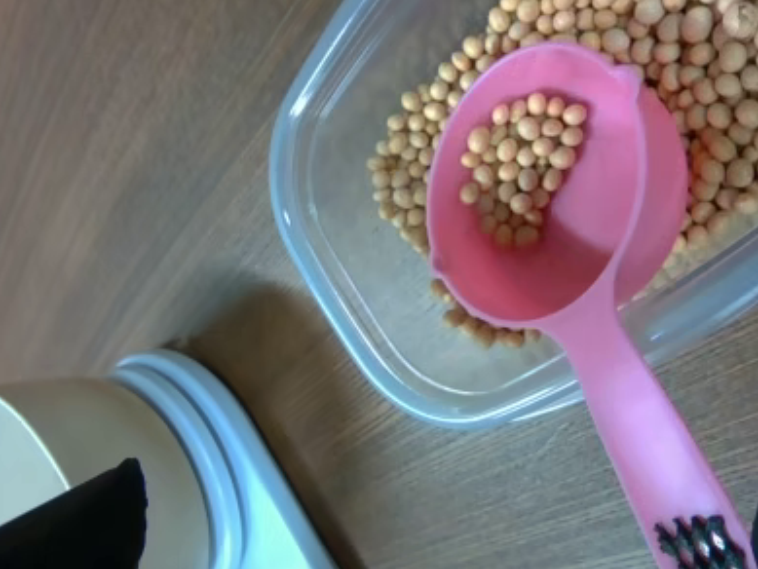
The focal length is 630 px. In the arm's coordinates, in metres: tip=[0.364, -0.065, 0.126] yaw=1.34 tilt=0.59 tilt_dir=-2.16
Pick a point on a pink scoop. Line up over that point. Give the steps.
Pink scoop: at (550, 285)
Spot straight below the gripper: (588, 376)
Error right in the picture ≈ -0.026 m
Error up in the picture ≈ 0.009 m
Picture right, in the arm's axes = (cos(yaw), sin(yaw)) = (cos(1.34), sin(1.34)) = (0.229, 0.973)
Picture up, in the arm's axes = (-sin(yaw), cos(yaw)) = (-0.973, 0.229)
Move = error right * picture right + error up * picture up = -0.026 * (0.229, 0.973) + 0.009 * (-0.973, 0.229) = (-0.015, -0.023) m
Target = tip + move = (0.364, -0.065) + (-0.015, -0.023) = (0.349, -0.088) m
Distance to move = sqrt((-0.015)^2 + (-0.023)^2) = 0.027 m
Already lined up (within 0.02 m)? 0.027 >= 0.02, so no
